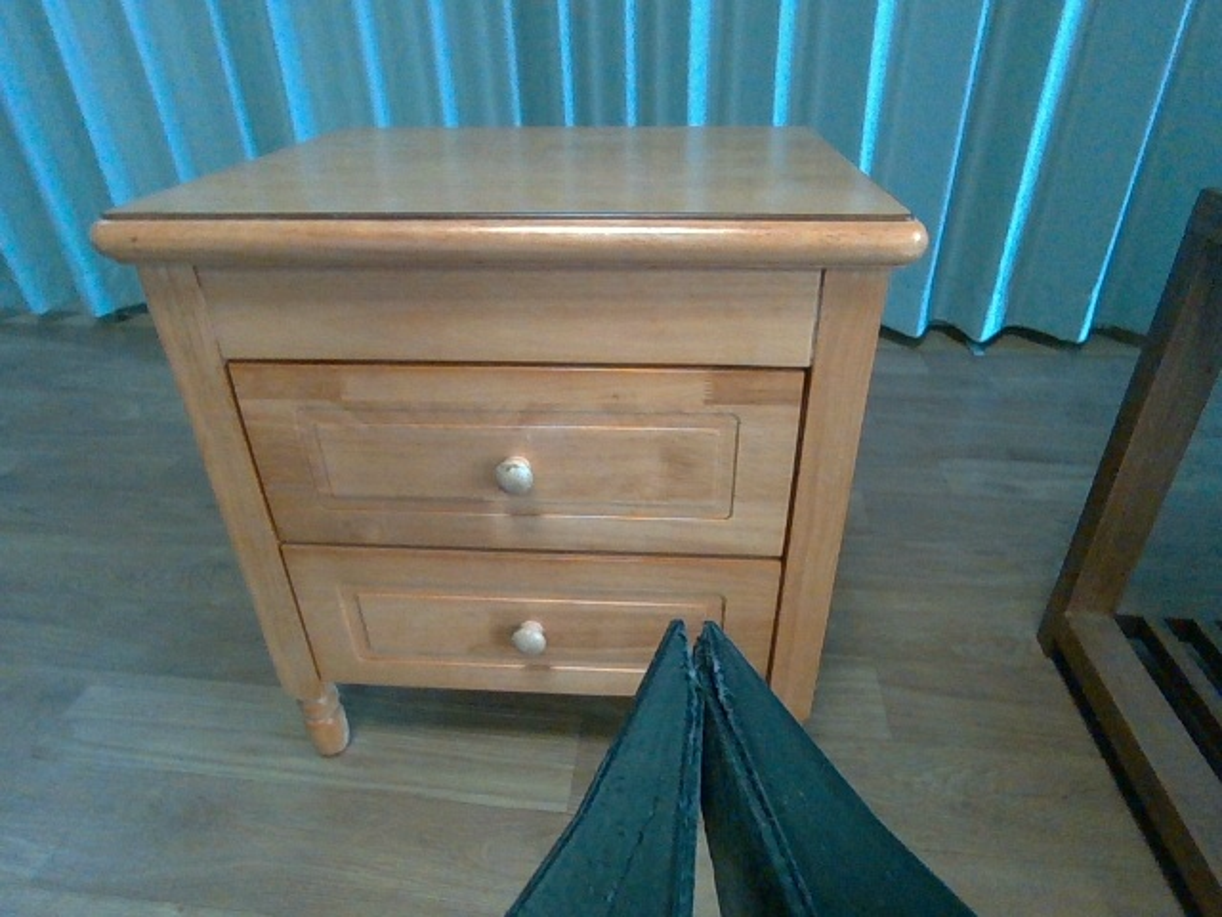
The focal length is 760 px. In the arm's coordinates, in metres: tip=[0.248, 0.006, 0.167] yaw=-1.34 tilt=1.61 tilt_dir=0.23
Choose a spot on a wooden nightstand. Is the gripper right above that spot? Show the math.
Wooden nightstand: at (524, 386)
Going straight down, the gripper lands: below the image
Gap right in the image ≈ -0.070 m
Gap up in the image ≈ 0.371 m
Image right, in the arm's axes = (cos(yaw), sin(yaw)) = (cos(-1.34), sin(-1.34)) = (0.229, -0.973)
Image up, in the arm's axes = (-sin(yaw), cos(yaw)) = (0.973, 0.229)
Move = gap right × image right + gap up × image up = -0.070 × (0.229, -0.973) + 0.371 × (0.973, 0.229) = (0.345, 0.153) m
New position = tip + move = (0.248, 0.006) + (0.345, 0.153) = (0.593, 0.159) m
Distance to move = √(0.345² + 0.153²) = 0.377 m
Lined up (within 0.02 m)? 0.377 ≥ 0.02, so no
